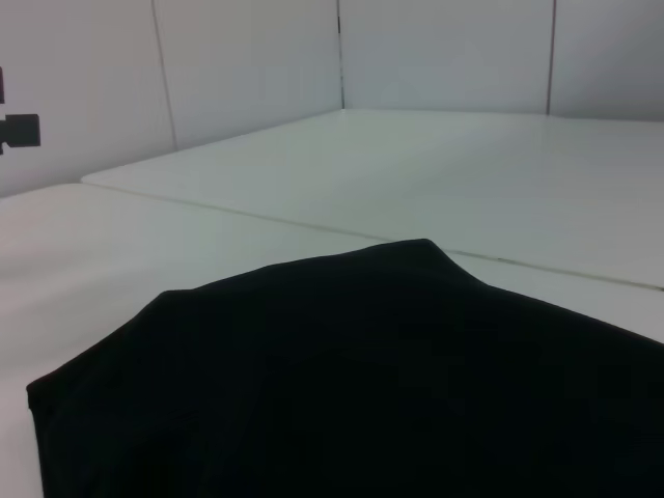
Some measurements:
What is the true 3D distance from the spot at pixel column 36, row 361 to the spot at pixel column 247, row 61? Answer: That's roughly 76.5 centimeters.
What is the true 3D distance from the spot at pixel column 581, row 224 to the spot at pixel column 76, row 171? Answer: That's roughly 64.5 centimeters.
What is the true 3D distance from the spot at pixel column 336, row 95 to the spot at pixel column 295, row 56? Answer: That's roughly 13.5 centimeters.
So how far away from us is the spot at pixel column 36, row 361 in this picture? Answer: Depth: 37.1 centimeters.
